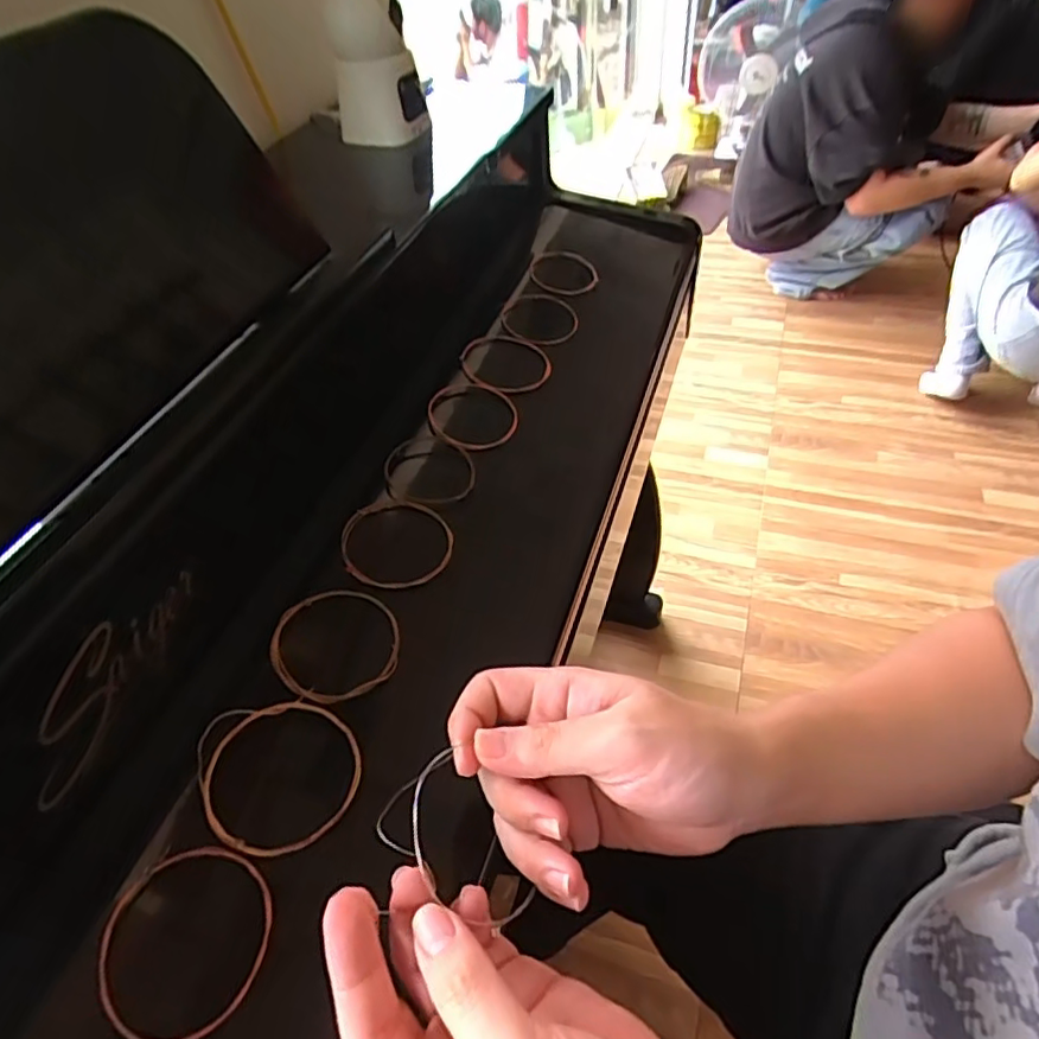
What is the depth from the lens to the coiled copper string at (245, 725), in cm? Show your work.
Edges: (198, 779), (361, 779)
Actual size parallel to the image plane ≈ 8.2 cm
Size in pixels = 361 - 198 = 163 px
Focal length ≈ 670 px
Depth = focal length · actual size / size in pixels = 670 · 8.2 / 163 = 33.7 cm
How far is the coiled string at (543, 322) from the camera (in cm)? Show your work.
Edges: (499, 319), (578, 320)
Actual size parallel to the image plane ≈ 7.1 cm
Size in pixels = √((578 - 499)² + (320 - 319)²) = 79 px
Depth = focal length · actual size / size in pixels = 670 · 7.1 / 79 = 60.2 cm
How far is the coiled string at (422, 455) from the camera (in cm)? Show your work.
Edges: (383, 473), (476, 473)
Actual size parallel to the image plane ≈ 6.7 cm
Size in pixels = 476 - 383 = 93 px
Depth = focal length · actual size / size in pixels = 670 · 6.7 / 93 = 48.3 cm
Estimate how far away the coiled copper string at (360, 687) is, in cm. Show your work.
Edges: (269, 646), (400, 645)
Actual size parallel to the image plane ≈ 7.7 cm
Size in pixels = √((400 - 269)² + (646 - 645)²) = 131 px
Depth = focal length · actual size / size in pixels = 670 · 7.7 / 131 = 39.4 cm
